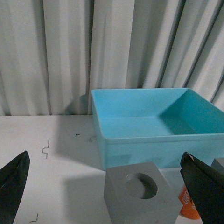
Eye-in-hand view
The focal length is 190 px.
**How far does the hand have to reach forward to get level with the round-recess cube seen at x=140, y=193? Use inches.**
4.6 in forward.

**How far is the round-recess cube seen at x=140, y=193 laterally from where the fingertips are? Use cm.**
Looks like 8.1 cm to the right.

